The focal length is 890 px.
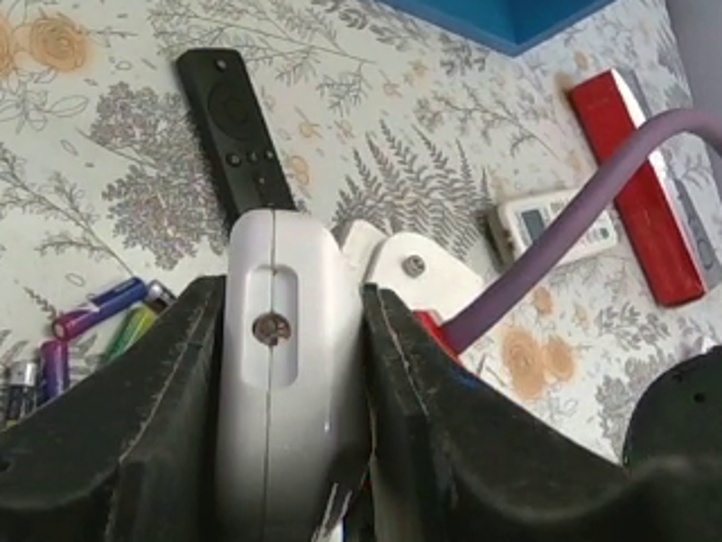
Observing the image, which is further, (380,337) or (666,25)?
(666,25)

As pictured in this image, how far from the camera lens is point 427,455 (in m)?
0.081

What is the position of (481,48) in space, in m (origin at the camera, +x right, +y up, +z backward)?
(0.088, 0.163, -0.644)

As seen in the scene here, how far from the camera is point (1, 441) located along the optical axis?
0.082 metres

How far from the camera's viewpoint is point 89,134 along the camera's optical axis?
0.380 m

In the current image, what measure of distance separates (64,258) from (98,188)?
0.124 ft

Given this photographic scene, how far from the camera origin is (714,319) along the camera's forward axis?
0.775 m

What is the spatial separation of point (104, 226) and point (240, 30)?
0.153 m

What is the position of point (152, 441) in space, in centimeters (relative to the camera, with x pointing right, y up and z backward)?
(-2.0, -1.6, -8.3)

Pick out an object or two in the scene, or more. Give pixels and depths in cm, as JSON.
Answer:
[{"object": "batteries", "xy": [102, 310], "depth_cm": 35.1}, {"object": "slim black remote control", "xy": [235, 125], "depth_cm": 42.7}]

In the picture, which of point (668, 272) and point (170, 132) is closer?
point (170, 132)

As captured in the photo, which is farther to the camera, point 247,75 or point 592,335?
point 592,335

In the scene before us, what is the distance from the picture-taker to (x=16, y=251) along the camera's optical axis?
1.117ft

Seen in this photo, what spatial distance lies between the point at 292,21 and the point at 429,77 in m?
0.119

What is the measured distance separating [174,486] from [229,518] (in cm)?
2.8

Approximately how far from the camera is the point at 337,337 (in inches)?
4.66

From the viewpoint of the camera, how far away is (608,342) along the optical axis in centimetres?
63.7

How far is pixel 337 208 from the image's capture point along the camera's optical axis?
48.1cm
